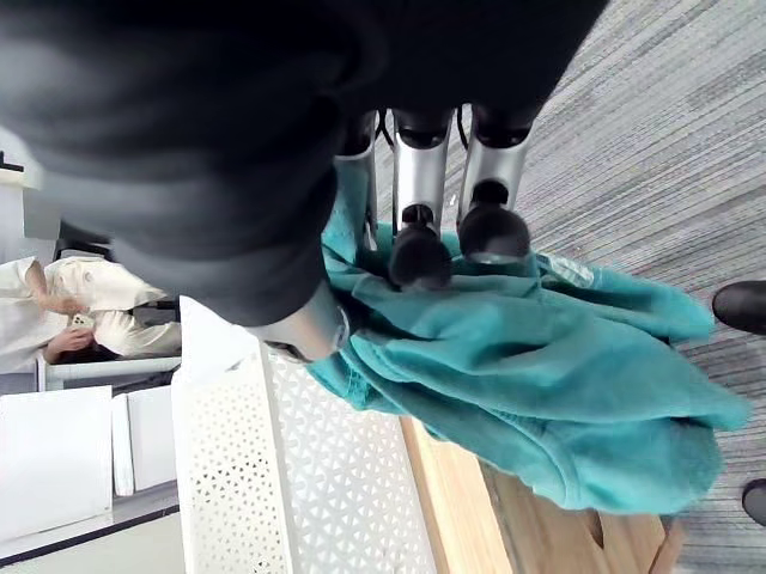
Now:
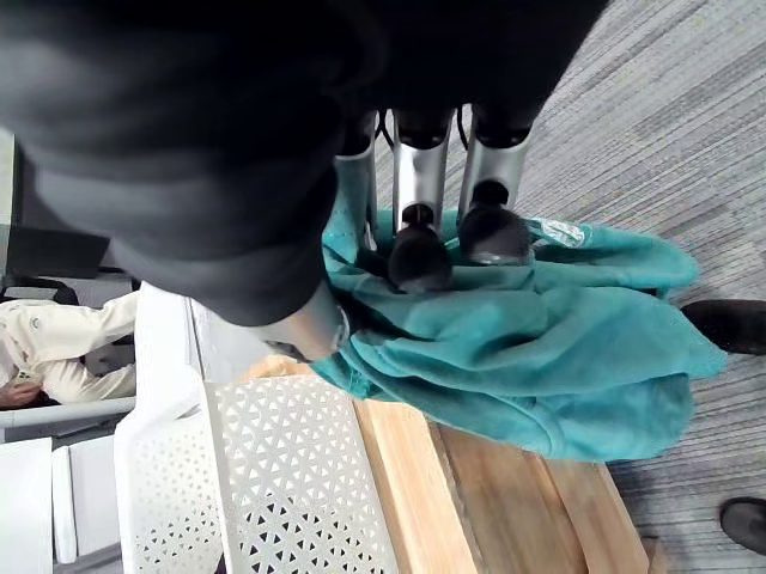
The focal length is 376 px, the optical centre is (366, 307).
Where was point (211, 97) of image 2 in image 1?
on the gripper
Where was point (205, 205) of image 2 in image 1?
on the gripper
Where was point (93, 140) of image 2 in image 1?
on the gripper
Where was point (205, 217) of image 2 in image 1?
on the gripper
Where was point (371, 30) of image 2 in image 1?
on the gripper
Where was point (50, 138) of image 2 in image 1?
on the gripper
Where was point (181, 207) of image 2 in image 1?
on the gripper
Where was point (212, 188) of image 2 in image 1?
on the gripper
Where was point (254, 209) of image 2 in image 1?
on the gripper
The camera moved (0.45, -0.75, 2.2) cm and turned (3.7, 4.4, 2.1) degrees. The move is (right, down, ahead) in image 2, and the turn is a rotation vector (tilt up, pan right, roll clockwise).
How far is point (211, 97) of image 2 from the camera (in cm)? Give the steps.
Same point in image 1: it moves with the camera, so can't triangulate
Estimated depth ~ 4.2 cm
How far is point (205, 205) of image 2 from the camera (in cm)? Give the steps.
Same point in image 1: it moves with the camera, so can't triangulate
Estimated depth ~ 5.2 cm
